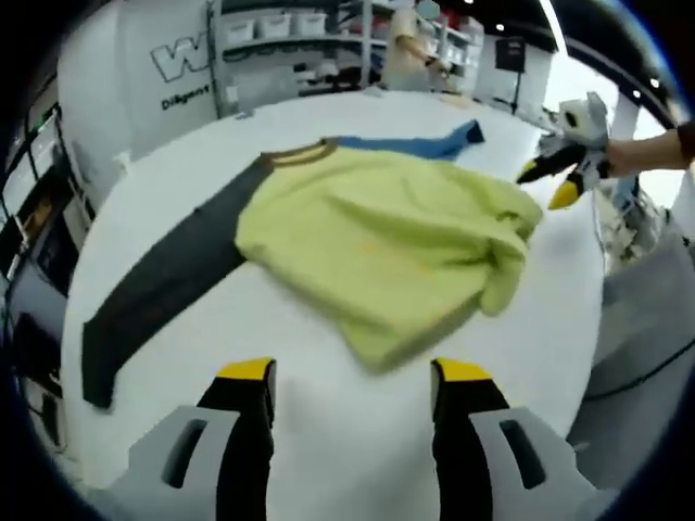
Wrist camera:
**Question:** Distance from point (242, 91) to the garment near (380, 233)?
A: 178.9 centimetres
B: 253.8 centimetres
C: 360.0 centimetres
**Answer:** A

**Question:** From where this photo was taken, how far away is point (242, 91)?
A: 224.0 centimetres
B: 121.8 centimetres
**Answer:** B

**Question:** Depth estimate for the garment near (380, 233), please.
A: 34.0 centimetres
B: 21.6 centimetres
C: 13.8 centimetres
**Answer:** B

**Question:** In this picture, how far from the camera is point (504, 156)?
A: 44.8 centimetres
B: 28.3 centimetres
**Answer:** A

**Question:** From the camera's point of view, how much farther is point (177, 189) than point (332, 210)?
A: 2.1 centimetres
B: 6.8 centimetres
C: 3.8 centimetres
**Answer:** B

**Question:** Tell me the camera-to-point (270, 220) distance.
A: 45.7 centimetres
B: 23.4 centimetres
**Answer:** B

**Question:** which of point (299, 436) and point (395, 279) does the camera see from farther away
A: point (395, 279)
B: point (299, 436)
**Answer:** A

